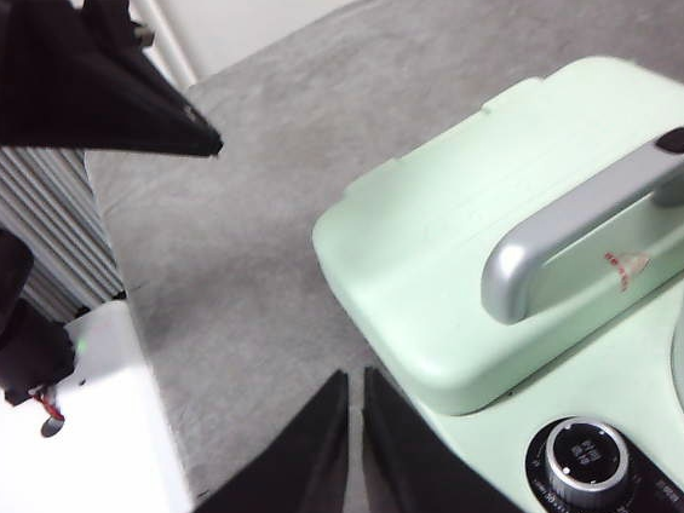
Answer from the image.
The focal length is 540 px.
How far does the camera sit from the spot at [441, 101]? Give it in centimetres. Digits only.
56.3
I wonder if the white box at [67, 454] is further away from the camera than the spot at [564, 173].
yep
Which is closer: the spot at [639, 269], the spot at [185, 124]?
spot at [185, 124]
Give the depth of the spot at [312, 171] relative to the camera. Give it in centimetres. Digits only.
54.7
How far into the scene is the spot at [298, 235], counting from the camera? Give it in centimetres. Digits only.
49.0
